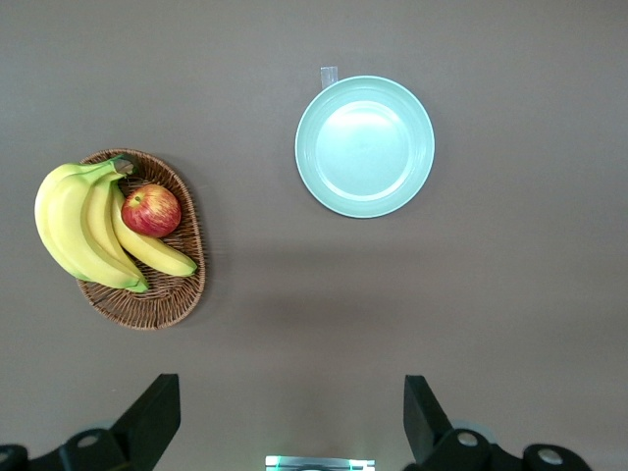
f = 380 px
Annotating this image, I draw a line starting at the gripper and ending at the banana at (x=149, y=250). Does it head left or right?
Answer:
Left
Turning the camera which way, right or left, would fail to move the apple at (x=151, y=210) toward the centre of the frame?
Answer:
Right
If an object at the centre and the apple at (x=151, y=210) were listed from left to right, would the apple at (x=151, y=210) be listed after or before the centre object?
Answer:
Before
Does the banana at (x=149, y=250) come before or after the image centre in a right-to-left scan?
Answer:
After
